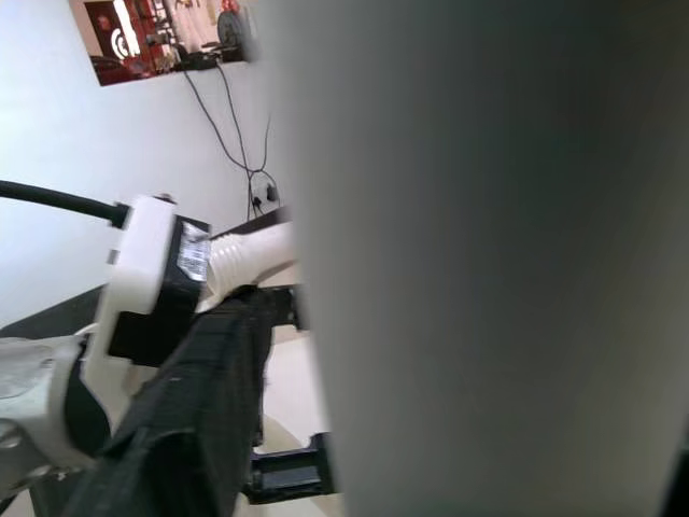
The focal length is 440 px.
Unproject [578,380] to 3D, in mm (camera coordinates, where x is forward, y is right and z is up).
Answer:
(54, 29, -16)

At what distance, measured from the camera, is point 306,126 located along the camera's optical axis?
1.89 inches

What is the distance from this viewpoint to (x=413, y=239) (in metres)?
0.048

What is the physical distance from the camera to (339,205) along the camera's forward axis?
0.050 m

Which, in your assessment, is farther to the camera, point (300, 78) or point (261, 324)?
point (261, 324)

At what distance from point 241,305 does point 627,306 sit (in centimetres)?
6.9

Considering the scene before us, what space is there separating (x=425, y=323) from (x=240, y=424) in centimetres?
3.9

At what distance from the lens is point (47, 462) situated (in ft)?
0.572

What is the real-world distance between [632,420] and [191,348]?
6.8 cm

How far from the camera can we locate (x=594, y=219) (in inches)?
1.77

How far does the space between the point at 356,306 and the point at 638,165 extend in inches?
1.33

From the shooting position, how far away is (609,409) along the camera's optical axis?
5.7cm

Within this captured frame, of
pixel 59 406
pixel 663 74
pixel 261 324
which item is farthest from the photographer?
pixel 59 406

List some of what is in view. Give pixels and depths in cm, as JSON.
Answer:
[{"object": "leg", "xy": [483, 259], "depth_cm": 4.8}]

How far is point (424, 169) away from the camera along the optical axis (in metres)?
0.045

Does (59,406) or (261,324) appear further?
(59,406)

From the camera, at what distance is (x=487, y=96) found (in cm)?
4.3

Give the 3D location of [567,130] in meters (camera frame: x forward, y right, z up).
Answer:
(0.043, 0.022, 0.012)
